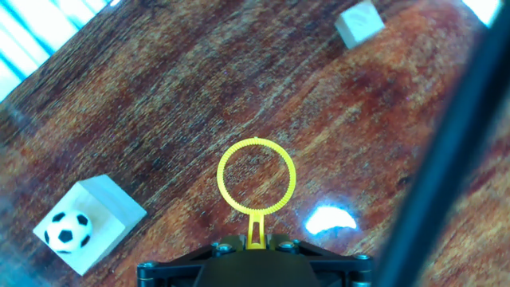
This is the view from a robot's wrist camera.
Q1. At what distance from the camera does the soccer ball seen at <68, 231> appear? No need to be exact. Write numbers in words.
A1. Two hundred eighty-six millimetres.

